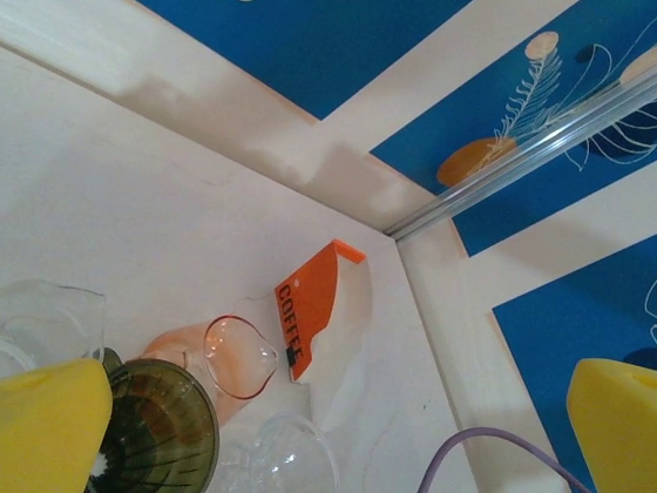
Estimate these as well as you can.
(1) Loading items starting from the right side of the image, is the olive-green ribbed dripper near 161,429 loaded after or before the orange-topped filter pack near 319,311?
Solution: after
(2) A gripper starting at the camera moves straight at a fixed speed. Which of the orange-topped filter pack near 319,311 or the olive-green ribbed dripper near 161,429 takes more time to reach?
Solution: the orange-topped filter pack
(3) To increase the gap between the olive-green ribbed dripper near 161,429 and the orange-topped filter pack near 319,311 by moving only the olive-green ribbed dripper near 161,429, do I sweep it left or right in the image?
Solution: left
